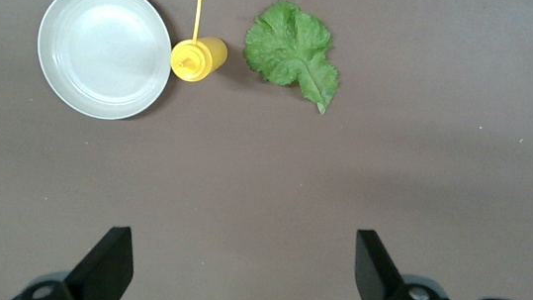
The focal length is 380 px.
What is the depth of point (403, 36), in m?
0.550
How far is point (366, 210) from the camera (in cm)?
60.0
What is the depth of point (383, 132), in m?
0.577
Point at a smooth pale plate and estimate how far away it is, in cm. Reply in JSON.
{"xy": [104, 43], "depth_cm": 56.6}
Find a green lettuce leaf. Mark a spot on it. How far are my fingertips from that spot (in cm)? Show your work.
Where the fingertips would meet: pixel (247, 238), depth ≈ 16.4 cm
Green lettuce leaf: pixel (288, 42), depth ≈ 54.8 cm
Ahead = object depth - fingertip depth = 54.8 - 16.4 = 38.4 cm
Right of the fingertips ≈ 3.3 cm
Down from the fingertips ≈ -14.1 cm
Distance = sqrt(ahead^2 + right^2 + down^2) = sqrt(38.4^2 + 3.3^2 + (-14.1)^2) = 41.0 cm
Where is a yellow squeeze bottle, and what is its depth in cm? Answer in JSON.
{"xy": [196, 57], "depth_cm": 41.7}
